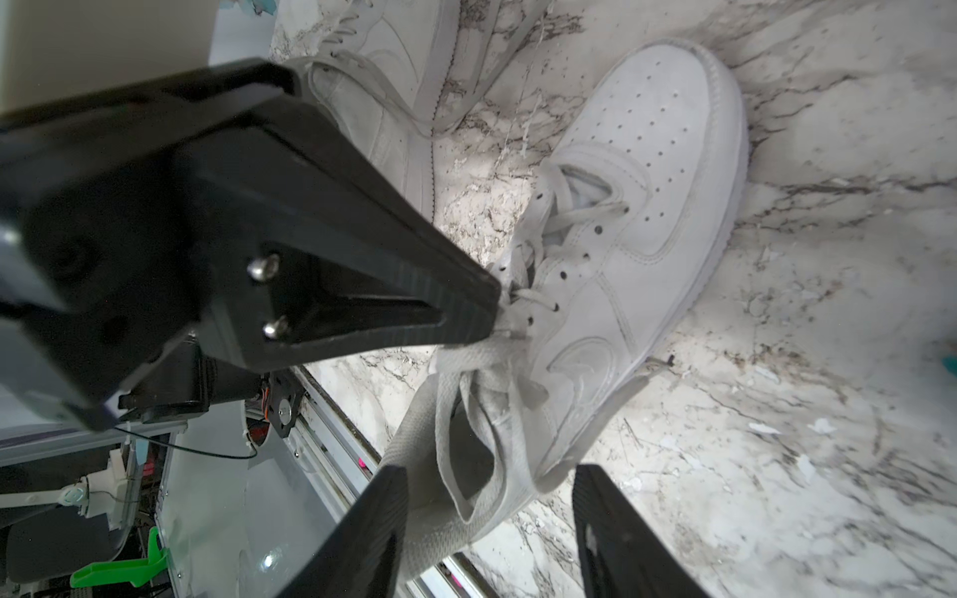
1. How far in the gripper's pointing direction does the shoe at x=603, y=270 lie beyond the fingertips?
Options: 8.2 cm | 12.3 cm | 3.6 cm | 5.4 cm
8.2 cm
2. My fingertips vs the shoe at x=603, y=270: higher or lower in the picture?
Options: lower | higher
lower
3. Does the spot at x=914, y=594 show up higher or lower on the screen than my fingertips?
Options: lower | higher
lower
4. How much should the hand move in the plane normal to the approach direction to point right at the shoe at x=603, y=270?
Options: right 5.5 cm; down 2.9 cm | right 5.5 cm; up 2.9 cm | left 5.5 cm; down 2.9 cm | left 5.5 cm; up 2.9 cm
right 5.5 cm; up 2.9 cm
